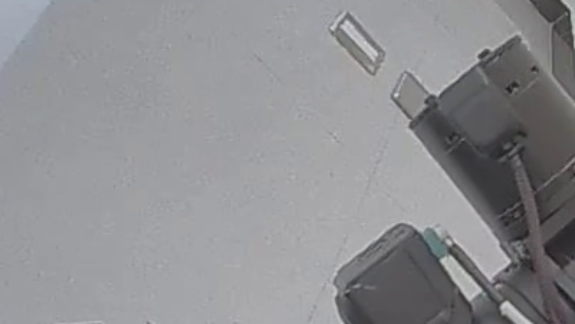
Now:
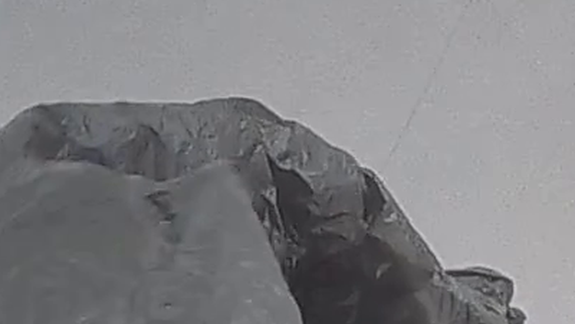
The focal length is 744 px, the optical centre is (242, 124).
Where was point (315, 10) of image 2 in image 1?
[209, 222]
